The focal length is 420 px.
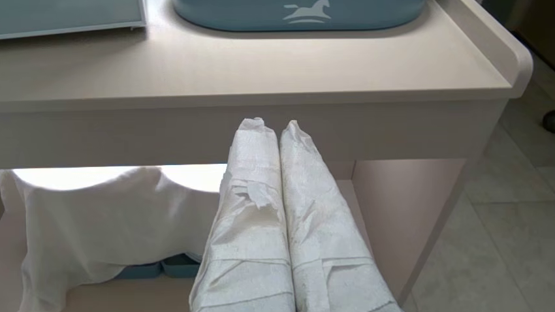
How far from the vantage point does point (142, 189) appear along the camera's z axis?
0.676 m

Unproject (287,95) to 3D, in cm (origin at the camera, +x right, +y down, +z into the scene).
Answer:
(0.9, -5.9, 42.9)

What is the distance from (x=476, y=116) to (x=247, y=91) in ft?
0.819

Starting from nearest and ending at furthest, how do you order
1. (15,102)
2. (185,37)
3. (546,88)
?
(15,102) < (185,37) < (546,88)

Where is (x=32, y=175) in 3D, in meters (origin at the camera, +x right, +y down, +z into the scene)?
(-0.396, 0.032, 0.658)

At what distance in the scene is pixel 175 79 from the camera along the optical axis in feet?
1.442

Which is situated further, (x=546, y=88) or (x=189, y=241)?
(x=546, y=88)

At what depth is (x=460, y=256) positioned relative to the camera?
1315 mm

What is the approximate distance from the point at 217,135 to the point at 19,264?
61.2 centimetres

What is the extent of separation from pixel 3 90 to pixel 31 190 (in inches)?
11.54

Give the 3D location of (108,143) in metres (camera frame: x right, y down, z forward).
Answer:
(-0.186, -0.013, 0.454)

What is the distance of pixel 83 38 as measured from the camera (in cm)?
49.6

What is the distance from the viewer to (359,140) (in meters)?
0.483

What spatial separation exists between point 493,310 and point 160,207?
99.9cm

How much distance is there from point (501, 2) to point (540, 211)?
3.633ft

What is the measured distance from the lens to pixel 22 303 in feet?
2.423

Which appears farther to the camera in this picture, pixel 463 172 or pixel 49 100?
pixel 463 172

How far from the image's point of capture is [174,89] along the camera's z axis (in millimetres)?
427

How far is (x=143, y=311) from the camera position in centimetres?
75.6

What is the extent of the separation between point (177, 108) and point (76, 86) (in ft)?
0.354

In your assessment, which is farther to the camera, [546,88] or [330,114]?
[546,88]

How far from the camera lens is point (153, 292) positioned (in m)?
0.779

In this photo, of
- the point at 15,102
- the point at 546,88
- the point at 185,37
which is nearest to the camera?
the point at 15,102
